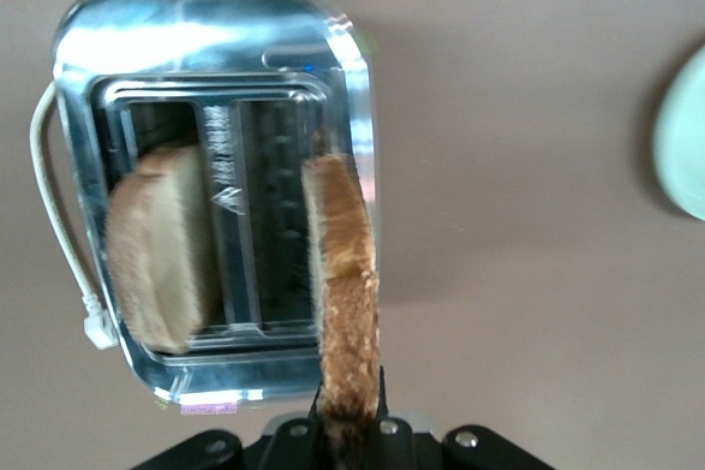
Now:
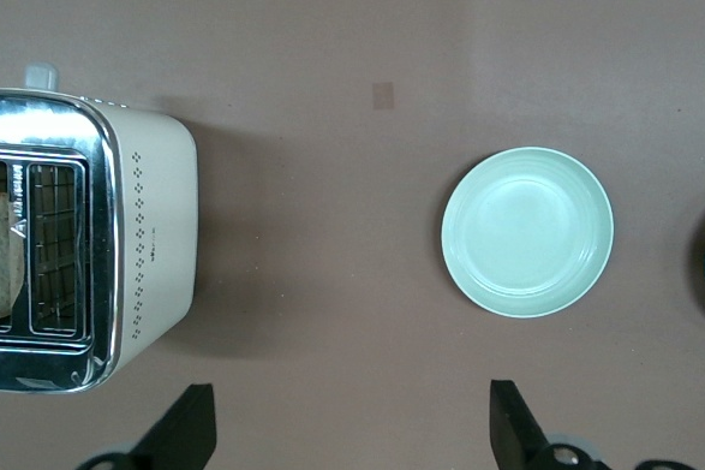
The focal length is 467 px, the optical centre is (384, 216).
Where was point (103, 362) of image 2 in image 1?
hidden
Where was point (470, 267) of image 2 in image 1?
[681, 172]
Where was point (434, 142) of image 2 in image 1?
[650, 18]
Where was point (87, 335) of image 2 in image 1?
hidden
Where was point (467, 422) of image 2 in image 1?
[653, 337]
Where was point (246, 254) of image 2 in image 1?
[415, 184]
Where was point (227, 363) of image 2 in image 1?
[396, 310]
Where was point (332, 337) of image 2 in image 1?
[515, 267]
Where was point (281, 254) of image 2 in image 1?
[458, 179]
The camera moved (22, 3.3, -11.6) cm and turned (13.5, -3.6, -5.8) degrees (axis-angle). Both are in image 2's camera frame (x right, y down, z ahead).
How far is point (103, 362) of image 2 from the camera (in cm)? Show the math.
Same point in image 1: hidden, so can't triangulate
Estimated depth ≈ 38.5 cm
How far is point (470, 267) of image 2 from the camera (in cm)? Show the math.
Same point in image 1: (681, 172)
Lens distortion: small
Corrected for the turn = (681, 172) rotated by (-13.5, 3.6, 5.8) degrees = (726, 317)
Parallax in x = 726 - 470 = 256 px
Pixels from centre = 726 - 384 = 342 px
Depth = (focal length * move right - pixels from centre * move ahead) / parallax = (467 * 22 - 342 * (-11.6)) / 256 = (10274 - (-3967.2)) / 256 = 14241.2 / 256 = 55.6 cm
